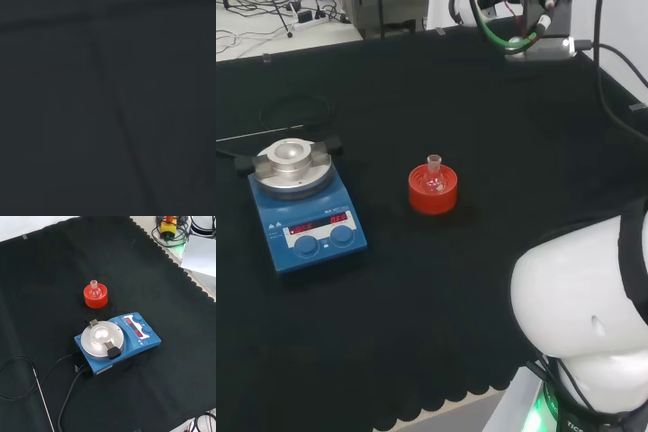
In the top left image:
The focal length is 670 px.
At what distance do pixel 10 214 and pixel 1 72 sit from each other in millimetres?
173

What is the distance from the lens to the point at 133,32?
0.690m

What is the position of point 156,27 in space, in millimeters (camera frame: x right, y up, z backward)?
(49, 82, -696)

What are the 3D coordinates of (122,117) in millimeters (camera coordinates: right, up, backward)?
(13, -8, -601)

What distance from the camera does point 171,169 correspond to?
1.827 ft

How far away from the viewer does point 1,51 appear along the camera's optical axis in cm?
66.8

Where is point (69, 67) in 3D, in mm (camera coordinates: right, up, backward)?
(-37, 38, -650)

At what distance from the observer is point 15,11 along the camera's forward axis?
0.718 metres

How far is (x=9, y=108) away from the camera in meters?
0.607

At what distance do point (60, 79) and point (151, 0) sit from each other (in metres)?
0.155

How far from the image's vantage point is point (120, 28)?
2.278 feet

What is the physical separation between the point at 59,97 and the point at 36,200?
12.2 cm

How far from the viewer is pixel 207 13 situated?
711 mm

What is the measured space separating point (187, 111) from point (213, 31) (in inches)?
4.71

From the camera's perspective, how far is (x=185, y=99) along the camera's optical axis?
618mm

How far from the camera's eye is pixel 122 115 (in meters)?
0.602

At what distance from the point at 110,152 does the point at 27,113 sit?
8.8 centimetres
